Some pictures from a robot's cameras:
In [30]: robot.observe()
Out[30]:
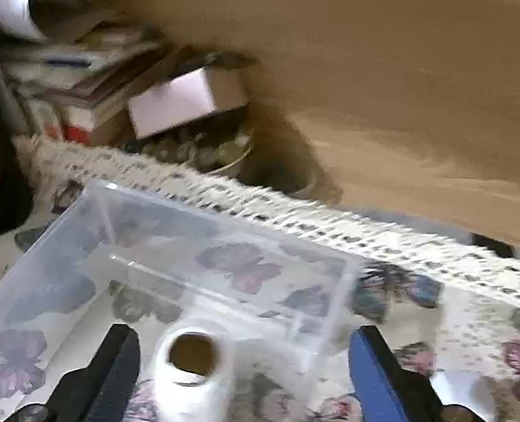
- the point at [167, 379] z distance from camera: 187 millimeters.
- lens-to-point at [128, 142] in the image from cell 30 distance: 320 millimeters.
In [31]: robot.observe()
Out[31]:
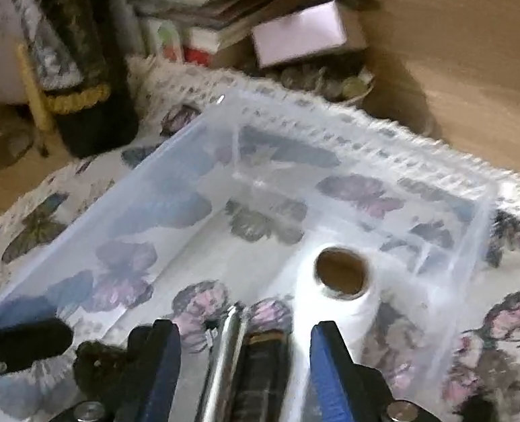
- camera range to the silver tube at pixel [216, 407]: 168 millimeters.
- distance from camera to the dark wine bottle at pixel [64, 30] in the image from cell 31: 257 millimeters.
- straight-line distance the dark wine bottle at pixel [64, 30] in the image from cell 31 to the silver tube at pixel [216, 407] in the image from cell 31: 265 millimeters.
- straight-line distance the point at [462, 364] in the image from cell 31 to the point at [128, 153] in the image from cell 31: 275 millimeters.
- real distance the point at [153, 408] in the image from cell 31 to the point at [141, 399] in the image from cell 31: 4 millimeters.
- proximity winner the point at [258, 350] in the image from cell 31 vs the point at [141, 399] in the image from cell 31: The point at [141, 399] in the image from cell 31.
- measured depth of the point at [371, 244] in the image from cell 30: 291 millimeters.
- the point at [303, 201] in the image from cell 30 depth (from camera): 293 millimeters.
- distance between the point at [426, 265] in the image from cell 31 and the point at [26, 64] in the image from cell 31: 368 millimeters.
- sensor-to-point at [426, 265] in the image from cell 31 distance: 233 millimeters.
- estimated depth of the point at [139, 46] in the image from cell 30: 305 millimeters.
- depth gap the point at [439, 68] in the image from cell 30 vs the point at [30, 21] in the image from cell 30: 44 millimeters.
